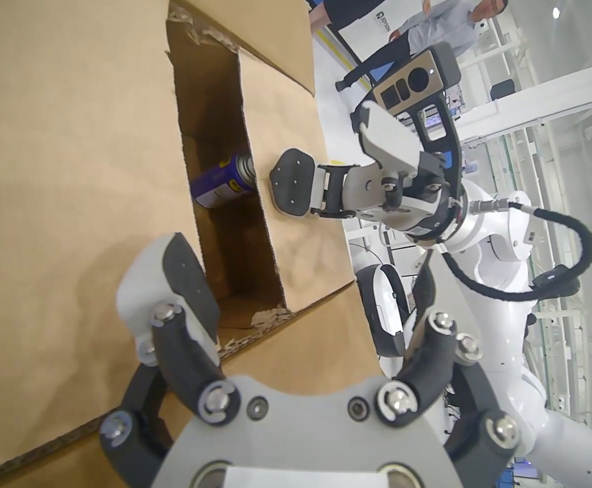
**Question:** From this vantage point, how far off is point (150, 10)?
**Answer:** 5.0 inches

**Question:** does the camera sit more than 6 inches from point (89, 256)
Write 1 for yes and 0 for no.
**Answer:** 0

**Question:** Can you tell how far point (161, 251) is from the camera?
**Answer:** 3.4 inches

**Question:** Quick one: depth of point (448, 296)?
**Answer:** 3.7 inches

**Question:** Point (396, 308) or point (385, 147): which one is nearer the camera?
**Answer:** point (385, 147)

